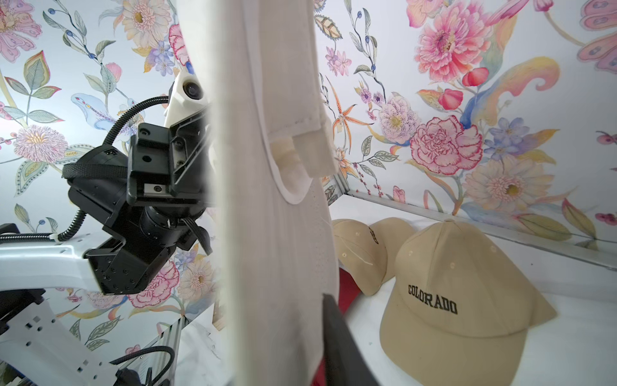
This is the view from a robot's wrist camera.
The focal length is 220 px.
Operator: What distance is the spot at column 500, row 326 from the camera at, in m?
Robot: 0.285 m
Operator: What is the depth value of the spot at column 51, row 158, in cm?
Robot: 56.8 cm
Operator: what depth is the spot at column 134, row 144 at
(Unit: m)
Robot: 0.182 m
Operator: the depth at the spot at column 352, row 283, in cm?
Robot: 45.3 cm
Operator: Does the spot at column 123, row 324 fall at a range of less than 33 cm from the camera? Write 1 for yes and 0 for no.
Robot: 0
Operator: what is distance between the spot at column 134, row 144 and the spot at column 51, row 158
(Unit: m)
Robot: 0.648 m
